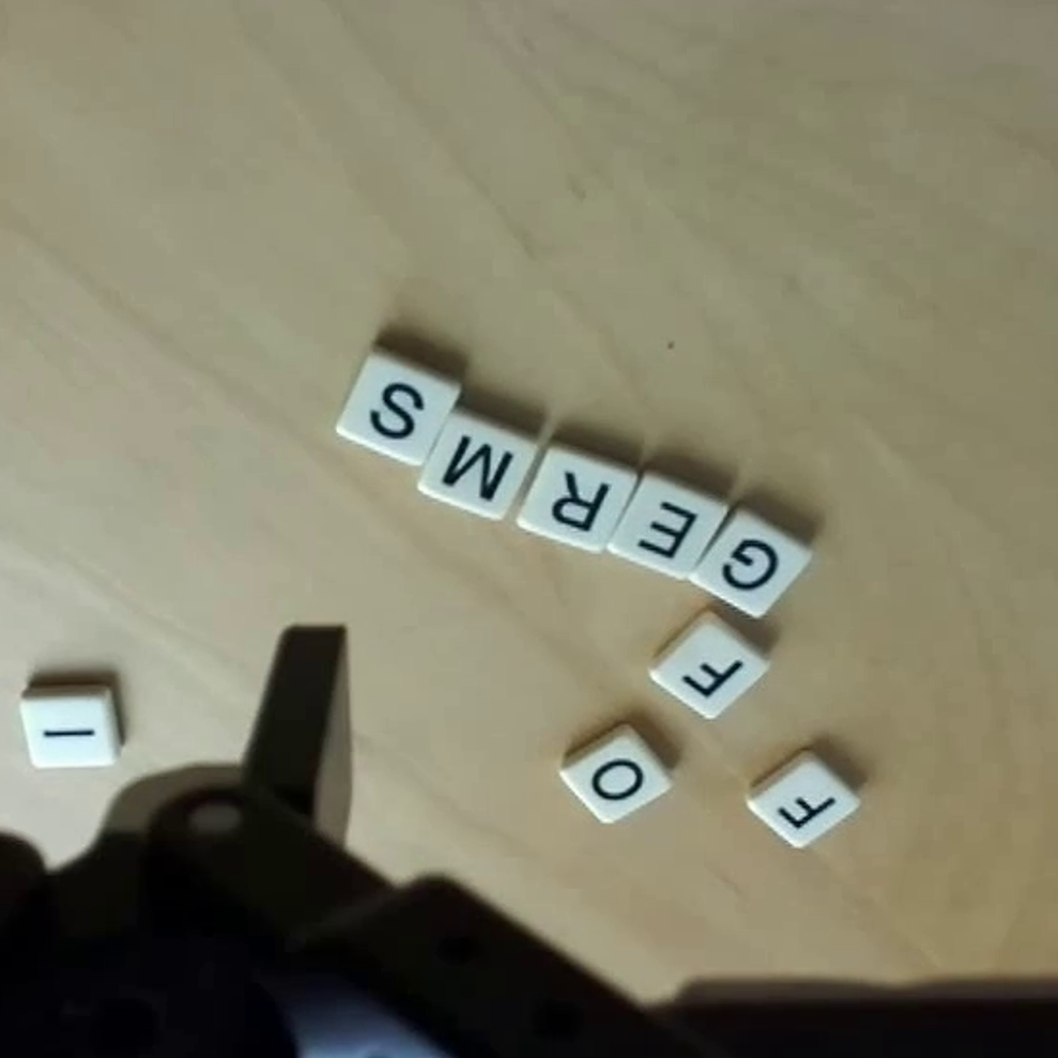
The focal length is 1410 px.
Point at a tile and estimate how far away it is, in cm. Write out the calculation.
Position in the image: (395, 410)
Endpoints: (379, 453), (416, 366)
Apparent size = √((416 - 379)² + (453 - 366)²) = 95 px
Actual size ≈ 1.9 cm
Distance = focal length × actual size / apparent size = 1410 × 1.9 / 95 = 28.2 cm
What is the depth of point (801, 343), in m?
0.265
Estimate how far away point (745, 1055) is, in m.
0.090
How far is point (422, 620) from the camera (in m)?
0.291
